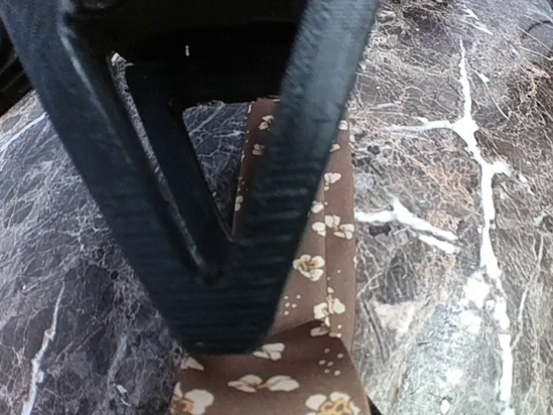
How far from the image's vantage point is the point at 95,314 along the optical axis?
111mm

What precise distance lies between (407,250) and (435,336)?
34 millimetres

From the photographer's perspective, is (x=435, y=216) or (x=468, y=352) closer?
(x=468, y=352)

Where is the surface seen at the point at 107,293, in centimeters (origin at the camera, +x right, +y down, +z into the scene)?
(-6.3, 3.2, 11.5)

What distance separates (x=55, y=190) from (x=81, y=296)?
5.9 cm

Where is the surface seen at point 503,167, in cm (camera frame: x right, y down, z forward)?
(10.8, -1.9, 14.0)

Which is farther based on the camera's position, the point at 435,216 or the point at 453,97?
the point at 453,97

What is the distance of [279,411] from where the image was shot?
0.196 feet

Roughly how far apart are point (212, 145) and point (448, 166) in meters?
0.107

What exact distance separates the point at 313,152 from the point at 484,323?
10.1cm

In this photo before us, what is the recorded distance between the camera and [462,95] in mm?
168

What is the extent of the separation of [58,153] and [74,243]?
0.196ft

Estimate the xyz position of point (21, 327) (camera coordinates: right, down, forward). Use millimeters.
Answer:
(-102, 48, 107)

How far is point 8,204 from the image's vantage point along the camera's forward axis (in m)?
0.140

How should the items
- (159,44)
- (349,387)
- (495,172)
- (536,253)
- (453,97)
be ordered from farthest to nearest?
(453,97) > (495,172) > (536,253) > (159,44) > (349,387)

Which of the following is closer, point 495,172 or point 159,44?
point 159,44

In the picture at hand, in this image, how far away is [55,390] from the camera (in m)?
0.094

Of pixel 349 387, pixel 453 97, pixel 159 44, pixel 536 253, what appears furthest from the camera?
pixel 453 97

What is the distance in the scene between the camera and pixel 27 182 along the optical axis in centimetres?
14.6

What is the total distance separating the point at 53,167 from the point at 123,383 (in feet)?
0.374

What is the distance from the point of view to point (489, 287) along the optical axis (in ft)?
0.362

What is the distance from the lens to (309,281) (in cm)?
9.8

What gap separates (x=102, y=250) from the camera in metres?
0.125
